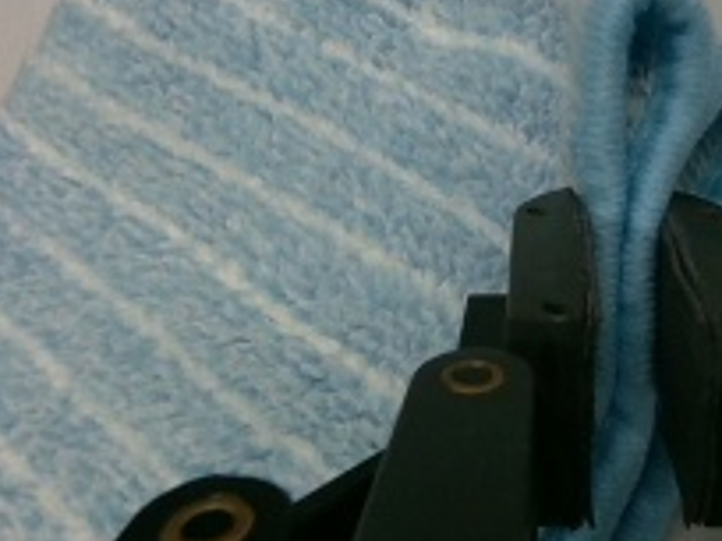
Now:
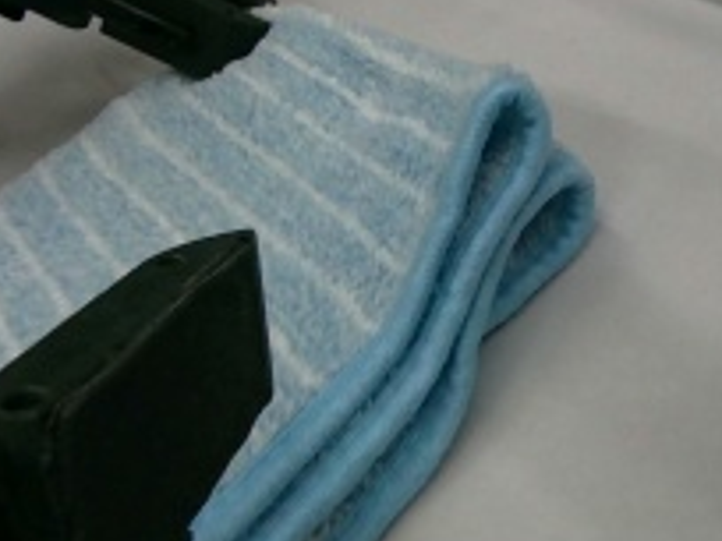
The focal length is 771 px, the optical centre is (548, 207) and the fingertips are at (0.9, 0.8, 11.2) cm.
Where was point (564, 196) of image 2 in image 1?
out of view
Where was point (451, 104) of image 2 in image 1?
[570, 16]
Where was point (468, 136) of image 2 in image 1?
[604, 61]
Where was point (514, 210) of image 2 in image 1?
[680, 163]
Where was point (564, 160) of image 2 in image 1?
out of view
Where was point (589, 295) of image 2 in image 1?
out of view
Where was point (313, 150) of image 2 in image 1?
[370, 101]
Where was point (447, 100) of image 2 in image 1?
[564, 11]
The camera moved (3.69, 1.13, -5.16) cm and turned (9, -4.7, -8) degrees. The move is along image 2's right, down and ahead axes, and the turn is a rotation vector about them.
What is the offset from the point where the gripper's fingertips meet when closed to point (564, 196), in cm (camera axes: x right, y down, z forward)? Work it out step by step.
In image 1: out of view, so can't triangulate
Depth by eye ≈ 17.0 cm
Right of the camera = (x − centre x) × depth / focal length = (564 − 548) × 17.0 / 771 = 0.4 cm
Down from the camera = (y − centre y) × depth / focal length = (196 − 207) × 17.0 / 771 = -0.2 cm
Offset = (right, down, depth) − fingertips = (0.4, -0.2, 17.0) − (0.9, 0.8, 11.2) = (-0.5, -1.0, 5.8) cm
Between the fingers? no
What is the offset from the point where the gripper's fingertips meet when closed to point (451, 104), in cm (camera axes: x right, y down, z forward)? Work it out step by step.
In image 1: (570, 16)
Lens distortion: small
With the camera's turn undone = (570, 16) rotated by (-9, 4.7, 8) degrees = (650, 149)
Shift in x = 650 − 451 = 199 px
Pixels from centre = 650 − 548 = 102 px
Depth = (focal length × move right − pixels from centre × move ahead) / shift = (771 × 3.69 − 102 × (-5.16)) / 199 = (2844.99 − (-526.32)) / 199 = 3371.31 / 199 = 16.9 cm
Right of the camera = (x − centre x) × depth / focal length = (451 − 548) × 16.9 / 771 = -2.1 cm
Down from the camera = (y − centre y) × depth / focal length = (104 − 207) × 16.9 / 771 = -2.3 cm
Offset = (right, down, depth) − fingertips = (-2.1, -2.3, 16.9) − (0.9, 0.8, 11.2) = (-3.0, -3.1, 5.7) cm
Between the fingers? no
